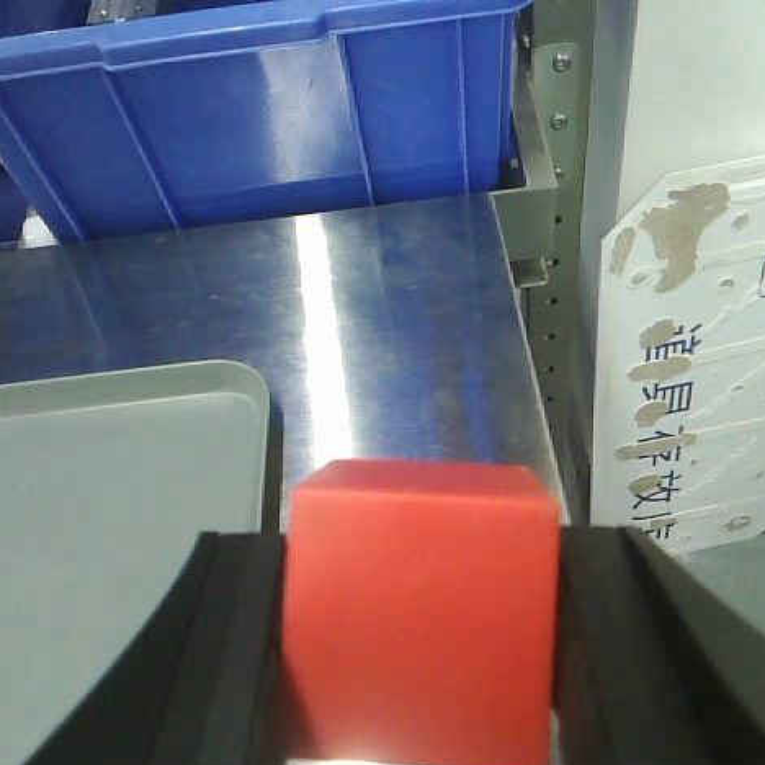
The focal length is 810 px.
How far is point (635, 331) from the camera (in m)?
0.88
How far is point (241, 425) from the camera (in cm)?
40.8
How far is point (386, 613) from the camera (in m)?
0.10
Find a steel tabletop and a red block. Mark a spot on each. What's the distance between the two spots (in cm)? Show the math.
Steel tabletop: pixel (386, 311), depth ~ 46.3 cm
Red block: pixel (420, 630), depth ~ 9.6 cm
Gap across the image ~ 6.5 cm
Depth gap = 46.3 - 9.6 = 36.7 cm
Distance = sqrt(gap across the image**2 + depth gap**2) = sqrt(6.5**2 + 36.7**2) = 37.3 cm
